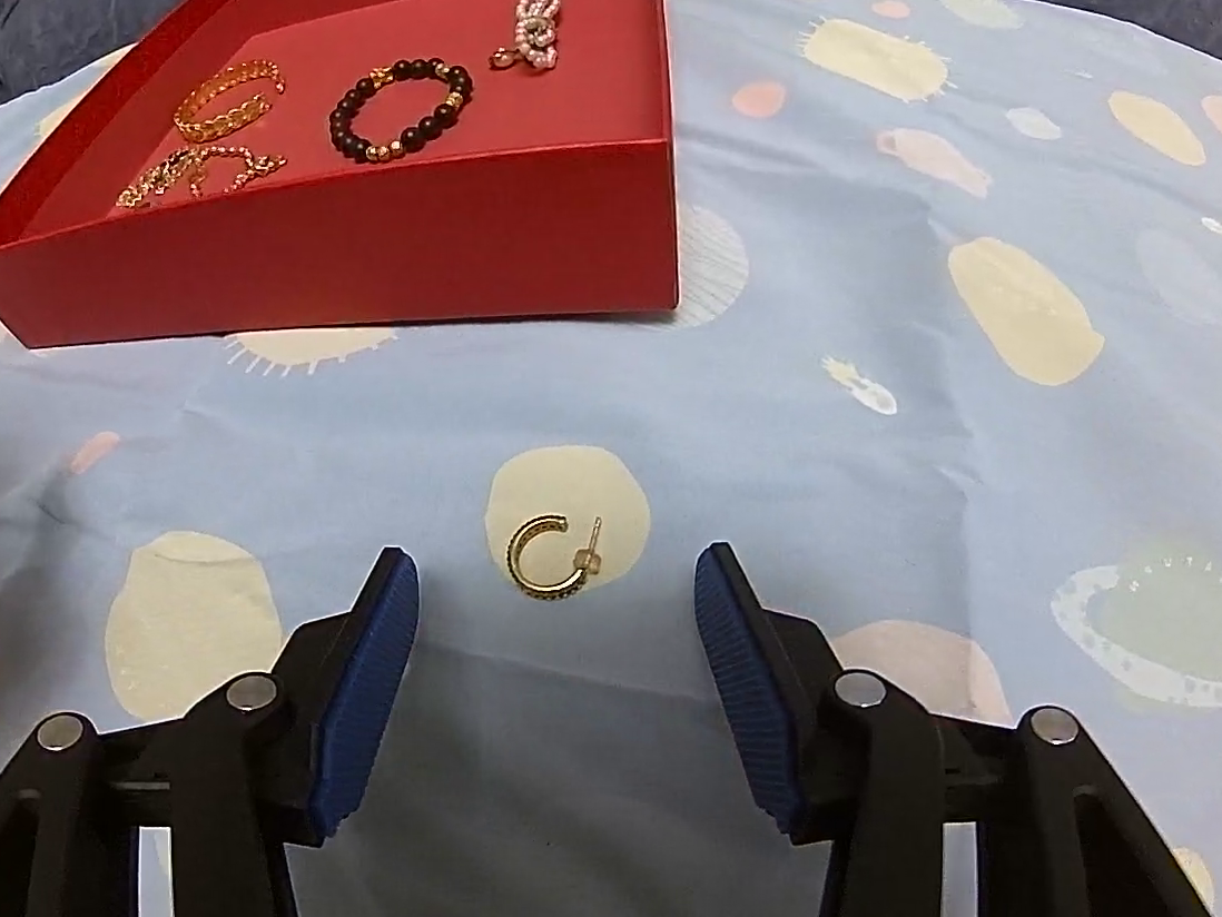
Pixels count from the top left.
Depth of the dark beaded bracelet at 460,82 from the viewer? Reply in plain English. That's 244 mm.
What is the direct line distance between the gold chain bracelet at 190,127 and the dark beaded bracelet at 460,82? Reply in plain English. Somewhere around 130 mm.
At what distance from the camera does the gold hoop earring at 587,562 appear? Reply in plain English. The camera is 133 mm from the gold hoop earring at 587,562.
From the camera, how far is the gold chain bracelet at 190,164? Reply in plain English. Around 259 mm.
